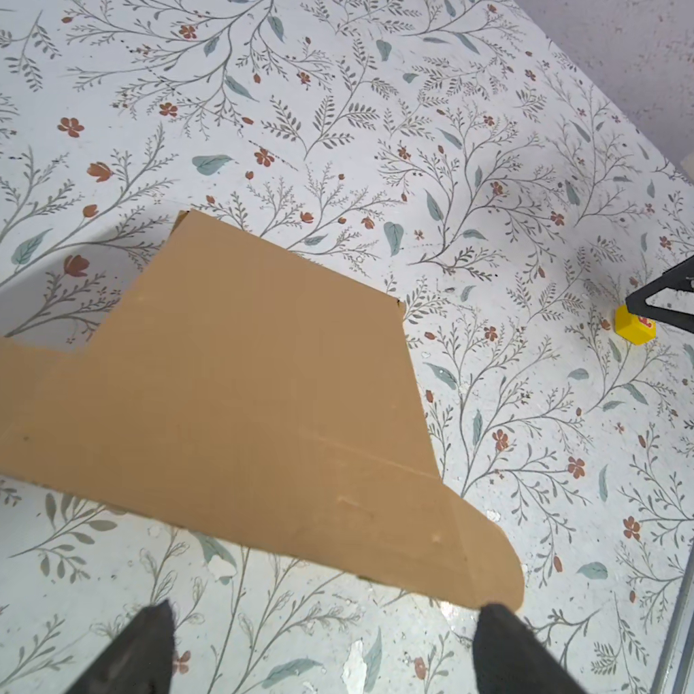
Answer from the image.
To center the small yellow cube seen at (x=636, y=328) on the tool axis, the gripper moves 28.8 centimeters right and 7.5 centimeters down.
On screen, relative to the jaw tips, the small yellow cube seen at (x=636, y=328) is higher.
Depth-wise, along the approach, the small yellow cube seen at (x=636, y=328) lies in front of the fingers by 33.6 centimeters.
